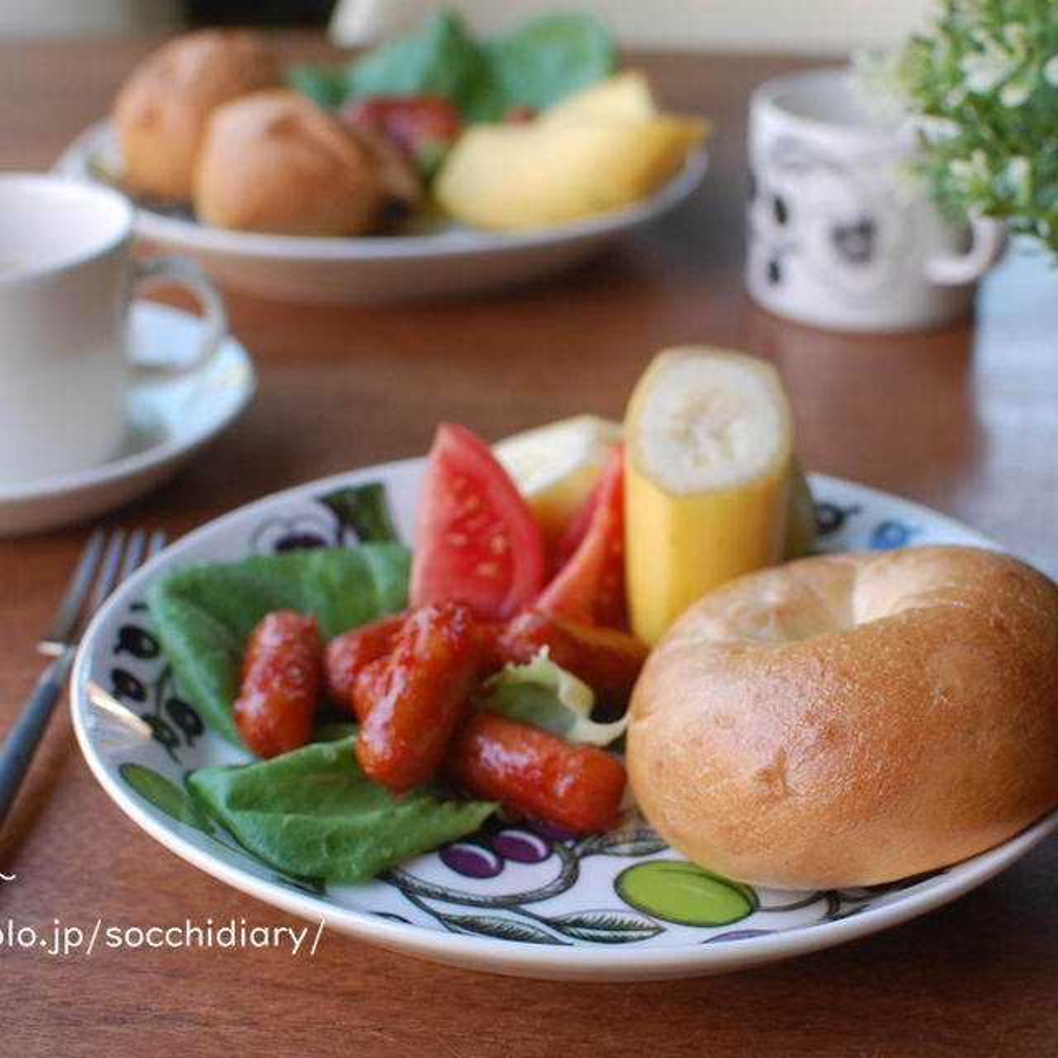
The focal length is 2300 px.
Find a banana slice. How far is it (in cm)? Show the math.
Position in the image: (701, 480)
Endpoints: (652, 642), (728, 351)
Apparent size = sqrt((728 - 652)**2 + (642 - 351)**2) = 301 px
Real size ~ 8.1 cm
Depth = focal length * real size / apparent size = 2300 * 8.1 / 301 = 61.9 cm
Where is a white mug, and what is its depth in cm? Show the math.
Position in the image: (848, 217)
Endpoints: (752, 95), (934, 323)
Apparent size = sqrt((934 - 752)**2 + (323 - 95)**2) = 292 px
Real size ~ 10.6 cm
Depth = focal length * real size / apparent size = 2300 * 10.6 / 292 = 83.5 cm
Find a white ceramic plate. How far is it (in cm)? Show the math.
Position in the image: (528, 870)
Endpoints: (78, 705), (977, 883)
Apparent size = sqrt((977 - 78)**2 + (883 - 705)**2) = 916 px
Real size ~ 22.1 cm
Depth = focal length * real size / apparent size = 2300 * 22.1 / 916 = 55.5 cm
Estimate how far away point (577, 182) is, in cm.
88.5
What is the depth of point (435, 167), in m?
0.936
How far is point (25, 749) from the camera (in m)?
0.604
